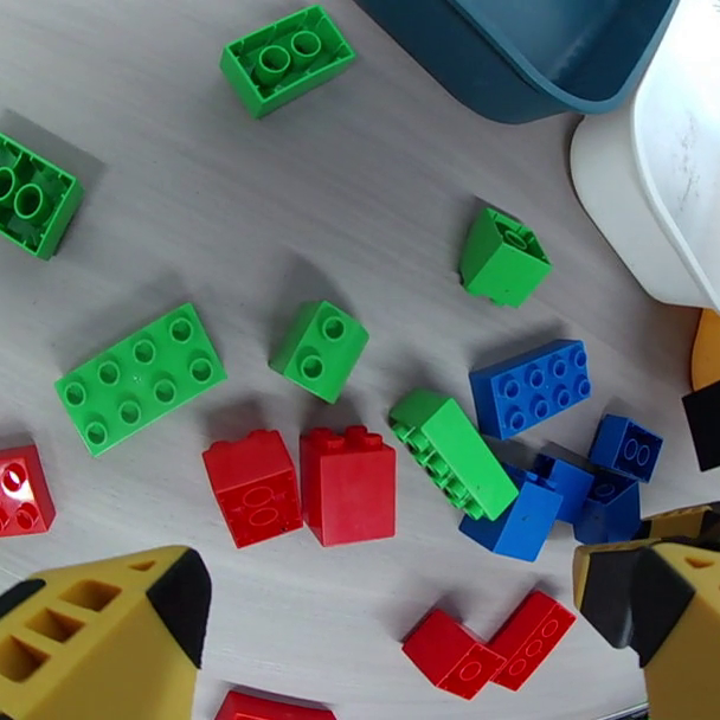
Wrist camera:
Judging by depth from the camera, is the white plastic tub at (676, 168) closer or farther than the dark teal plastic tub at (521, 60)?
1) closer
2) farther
2)
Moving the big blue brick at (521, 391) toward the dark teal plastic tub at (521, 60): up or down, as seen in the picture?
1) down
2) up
2)
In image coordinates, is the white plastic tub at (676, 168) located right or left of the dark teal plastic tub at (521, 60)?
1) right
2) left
1)
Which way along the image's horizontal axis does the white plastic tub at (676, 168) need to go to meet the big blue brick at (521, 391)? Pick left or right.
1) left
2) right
1)
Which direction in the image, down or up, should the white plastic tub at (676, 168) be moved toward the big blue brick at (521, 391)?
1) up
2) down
2)
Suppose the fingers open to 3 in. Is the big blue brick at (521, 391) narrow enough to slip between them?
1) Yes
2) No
1)
